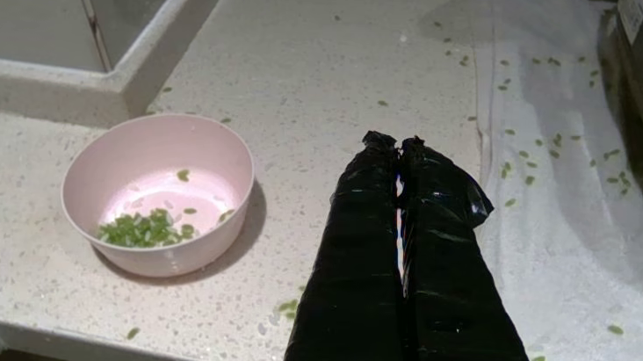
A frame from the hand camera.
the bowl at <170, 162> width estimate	119 mm
